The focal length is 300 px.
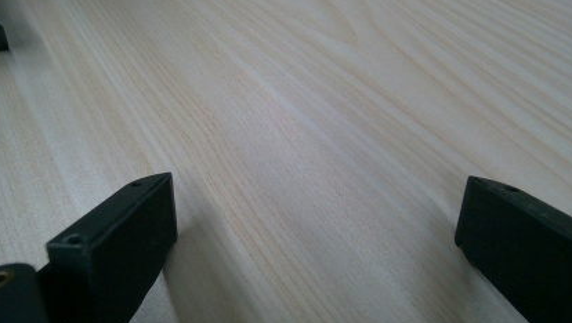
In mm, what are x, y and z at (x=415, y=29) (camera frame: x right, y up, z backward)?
(62, 63, -143)

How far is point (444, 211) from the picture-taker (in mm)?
102

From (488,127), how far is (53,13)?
210 millimetres

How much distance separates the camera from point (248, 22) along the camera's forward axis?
14.6 cm

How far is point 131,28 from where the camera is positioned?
145mm

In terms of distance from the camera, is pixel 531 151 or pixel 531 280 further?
pixel 531 151

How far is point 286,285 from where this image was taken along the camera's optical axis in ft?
0.30

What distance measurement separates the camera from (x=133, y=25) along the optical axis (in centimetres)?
14.6

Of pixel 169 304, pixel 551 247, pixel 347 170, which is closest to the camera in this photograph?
pixel 551 247

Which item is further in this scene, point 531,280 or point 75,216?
point 75,216

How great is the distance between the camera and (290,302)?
89 millimetres

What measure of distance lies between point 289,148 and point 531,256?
0.249ft

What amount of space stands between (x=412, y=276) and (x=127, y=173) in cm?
10.3

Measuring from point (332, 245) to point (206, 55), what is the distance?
9.9 cm

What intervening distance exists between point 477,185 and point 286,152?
6.1 cm

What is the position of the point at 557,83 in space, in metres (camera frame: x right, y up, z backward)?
(0.116, 0.033, -0.127)

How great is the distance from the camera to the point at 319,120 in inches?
4.70

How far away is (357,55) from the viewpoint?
5.33 inches

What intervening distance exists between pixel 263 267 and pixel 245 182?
3.0 centimetres

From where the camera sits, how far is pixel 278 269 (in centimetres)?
9.3

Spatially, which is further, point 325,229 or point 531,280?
point 325,229

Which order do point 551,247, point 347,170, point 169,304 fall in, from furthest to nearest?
1. point 347,170
2. point 169,304
3. point 551,247

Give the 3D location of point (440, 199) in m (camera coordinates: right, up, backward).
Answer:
(0.053, -0.013, -0.104)
